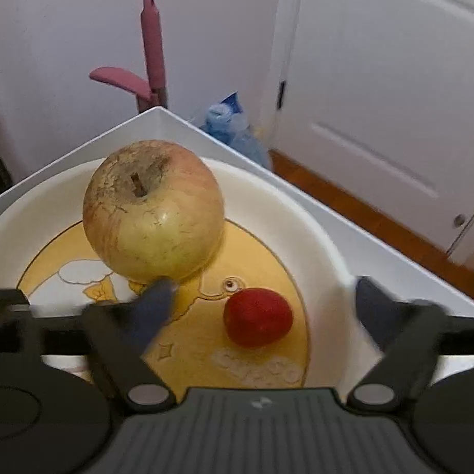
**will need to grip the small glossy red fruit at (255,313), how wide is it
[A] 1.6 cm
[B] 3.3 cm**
B

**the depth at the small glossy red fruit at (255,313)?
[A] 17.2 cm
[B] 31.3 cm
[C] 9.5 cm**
A

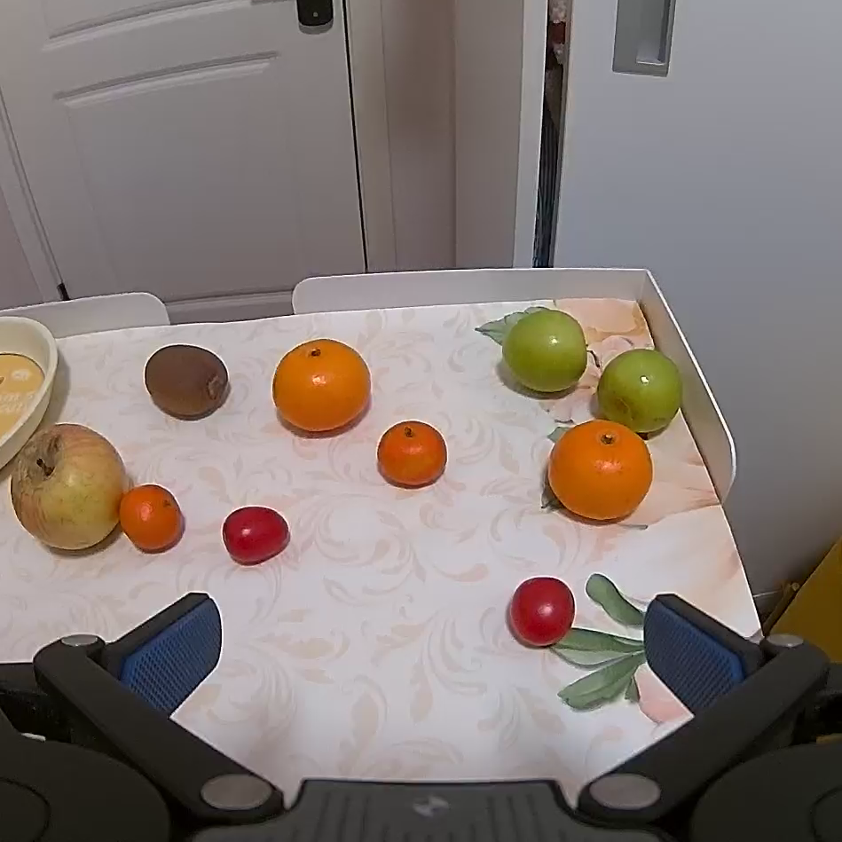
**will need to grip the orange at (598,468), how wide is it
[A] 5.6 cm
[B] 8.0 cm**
A

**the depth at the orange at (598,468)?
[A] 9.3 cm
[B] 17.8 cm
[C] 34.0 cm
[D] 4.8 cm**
C

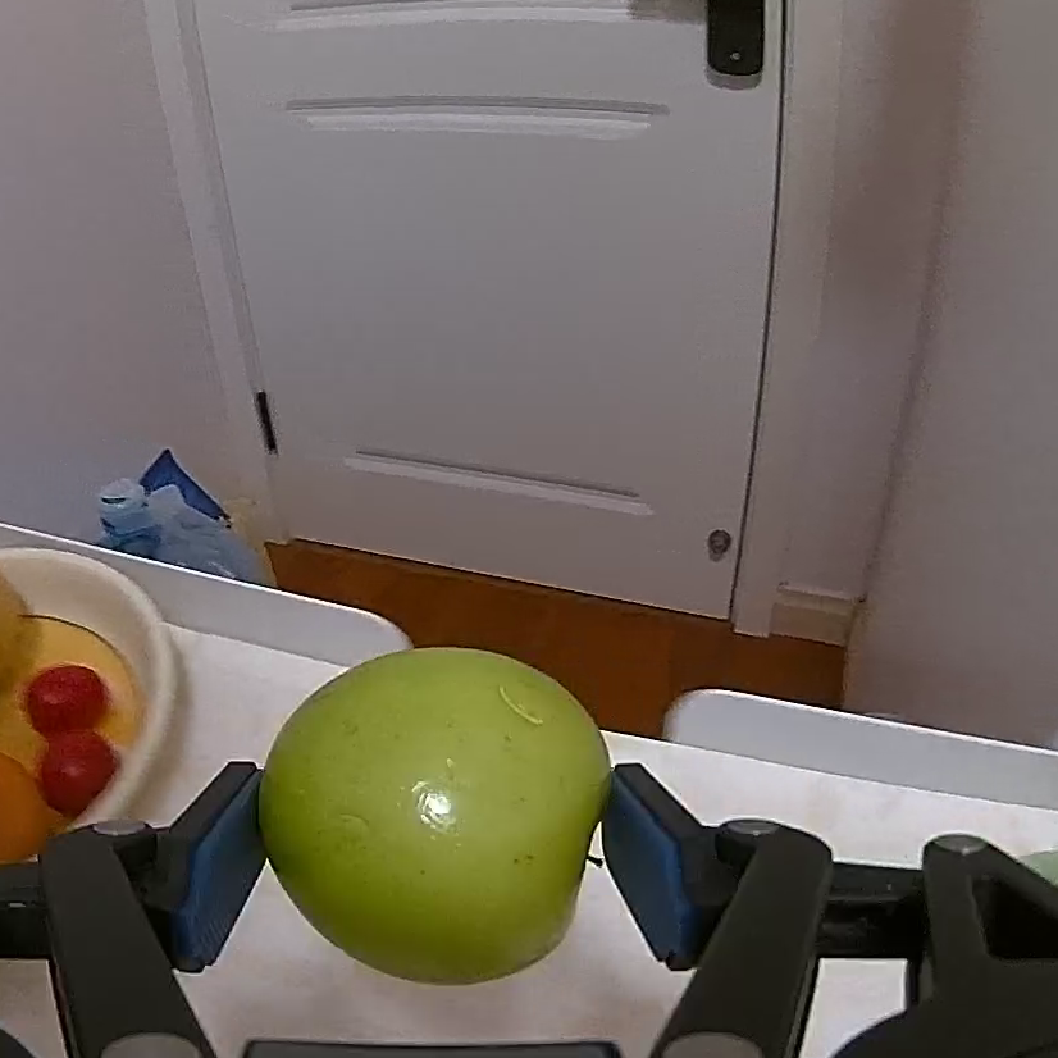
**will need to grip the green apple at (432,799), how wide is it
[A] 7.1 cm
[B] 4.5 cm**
B

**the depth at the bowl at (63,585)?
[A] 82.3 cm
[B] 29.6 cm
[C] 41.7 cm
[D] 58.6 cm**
C

